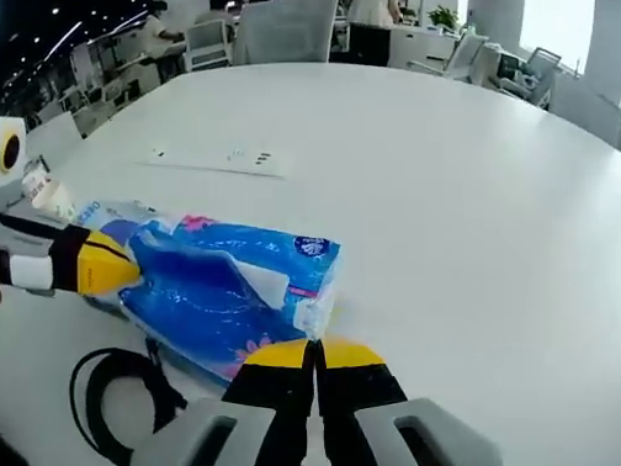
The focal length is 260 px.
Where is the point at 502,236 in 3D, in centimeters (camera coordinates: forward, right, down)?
(23.4, 21.3, 0.6)

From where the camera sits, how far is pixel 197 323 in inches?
5.28

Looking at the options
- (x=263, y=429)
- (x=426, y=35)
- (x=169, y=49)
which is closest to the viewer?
(x=263, y=429)

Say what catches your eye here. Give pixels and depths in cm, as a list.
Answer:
- blue tissue pack (226, 291): 14.0 cm
- power strip (219, 157): 35.9 cm

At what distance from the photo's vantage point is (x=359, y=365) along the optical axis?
3.42 inches

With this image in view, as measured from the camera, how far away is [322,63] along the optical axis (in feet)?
2.341

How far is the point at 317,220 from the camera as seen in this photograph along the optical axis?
26.4 cm

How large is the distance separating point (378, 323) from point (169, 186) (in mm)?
313

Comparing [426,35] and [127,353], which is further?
[426,35]

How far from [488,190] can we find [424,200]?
10.6cm

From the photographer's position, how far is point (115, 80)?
2848 mm

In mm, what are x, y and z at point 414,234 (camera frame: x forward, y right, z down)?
(244, 103, 2)

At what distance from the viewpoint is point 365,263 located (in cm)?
22.8

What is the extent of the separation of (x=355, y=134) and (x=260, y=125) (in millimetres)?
164

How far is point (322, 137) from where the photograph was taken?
37.5 centimetres

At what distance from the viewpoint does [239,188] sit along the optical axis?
30.7 centimetres

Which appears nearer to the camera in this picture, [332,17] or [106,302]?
[106,302]

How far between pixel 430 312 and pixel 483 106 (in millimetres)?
574
